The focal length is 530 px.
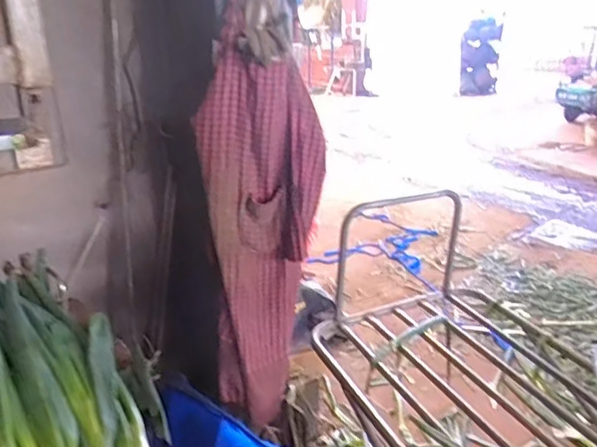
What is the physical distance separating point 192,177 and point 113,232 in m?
0.342

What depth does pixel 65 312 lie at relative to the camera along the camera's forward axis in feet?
3.130

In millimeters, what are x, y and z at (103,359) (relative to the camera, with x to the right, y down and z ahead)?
(-303, 212, 824)

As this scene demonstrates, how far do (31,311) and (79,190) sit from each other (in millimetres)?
830

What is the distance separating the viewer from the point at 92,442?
2.332 feet

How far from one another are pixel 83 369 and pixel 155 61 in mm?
1190

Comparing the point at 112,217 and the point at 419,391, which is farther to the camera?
the point at 419,391

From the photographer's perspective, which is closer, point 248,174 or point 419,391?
point 248,174

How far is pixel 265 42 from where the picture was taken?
1324mm

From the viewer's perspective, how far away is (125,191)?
1.700 meters

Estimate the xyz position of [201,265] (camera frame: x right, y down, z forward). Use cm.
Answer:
(-36.4, 15.7, 199.0)

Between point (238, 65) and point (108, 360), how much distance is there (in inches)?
31.83

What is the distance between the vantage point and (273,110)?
54.78 inches

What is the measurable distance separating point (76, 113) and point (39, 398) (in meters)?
1.137

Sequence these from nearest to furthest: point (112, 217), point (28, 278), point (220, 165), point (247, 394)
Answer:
point (28, 278) < point (220, 165) < point (247, 394) < point (112, 217)

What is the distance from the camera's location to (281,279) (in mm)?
1546

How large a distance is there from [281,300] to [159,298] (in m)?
0.576

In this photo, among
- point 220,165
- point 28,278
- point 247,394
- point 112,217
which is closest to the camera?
point 28,278

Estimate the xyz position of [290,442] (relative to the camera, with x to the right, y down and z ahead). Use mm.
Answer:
(-24, 711, 1720)

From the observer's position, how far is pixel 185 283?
6.580 ft

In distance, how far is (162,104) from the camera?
178.2 cm

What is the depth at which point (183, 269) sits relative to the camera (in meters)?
1.993

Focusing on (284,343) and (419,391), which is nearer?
(284,343)
